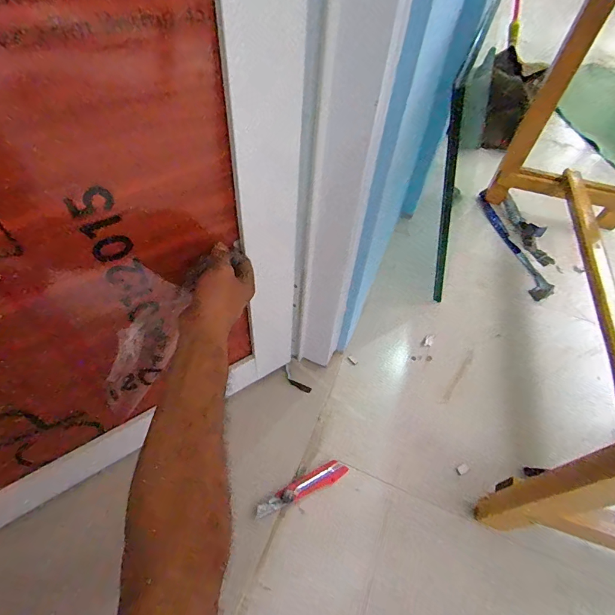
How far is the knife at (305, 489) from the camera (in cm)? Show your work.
Edge pixels: (255, 512), (347, 466)
Real size across the line of sight: about 18.4 cm
Size in pixels = sqrt((347 - 255)^2 + (512 - 466)^2) = 103 px
Focal length: about 370 px
Depth = focal length * real size / size in pixels = 370 * 18.4 / 103 = 66.1 cm
